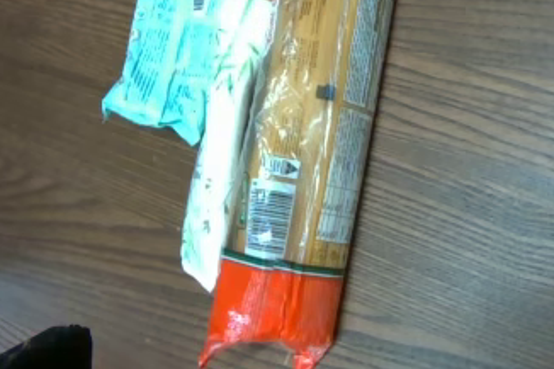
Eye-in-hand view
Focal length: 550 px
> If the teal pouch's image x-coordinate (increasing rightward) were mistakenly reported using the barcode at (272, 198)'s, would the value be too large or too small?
too large
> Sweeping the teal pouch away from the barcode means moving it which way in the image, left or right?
left
